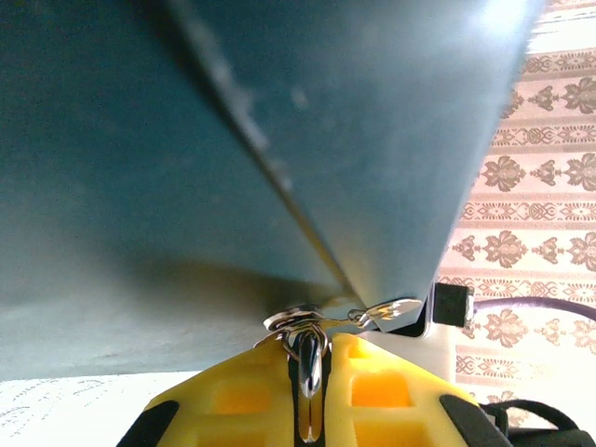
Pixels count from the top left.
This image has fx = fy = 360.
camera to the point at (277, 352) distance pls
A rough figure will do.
It's roughly 8 centimetres from the lens.
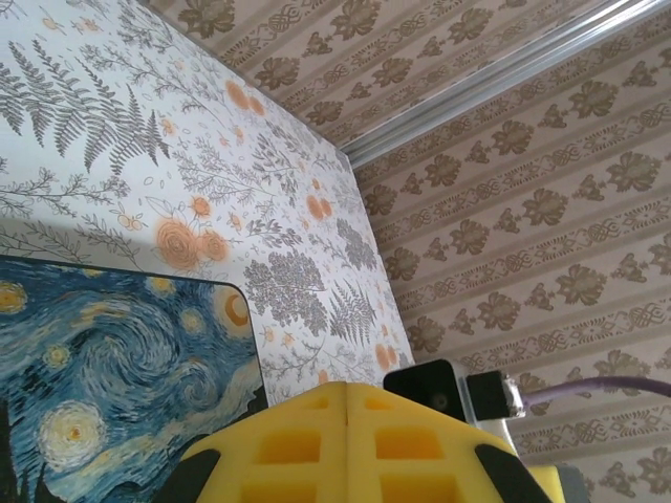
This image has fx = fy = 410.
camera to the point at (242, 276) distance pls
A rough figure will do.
It's roughly 39 centimetres from the lens.
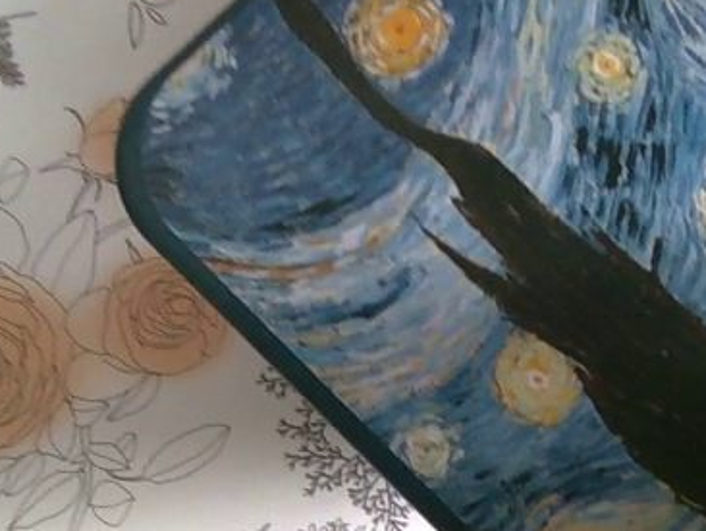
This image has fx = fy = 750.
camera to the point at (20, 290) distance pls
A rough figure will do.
It's roughly 17 centimetres from the lens.
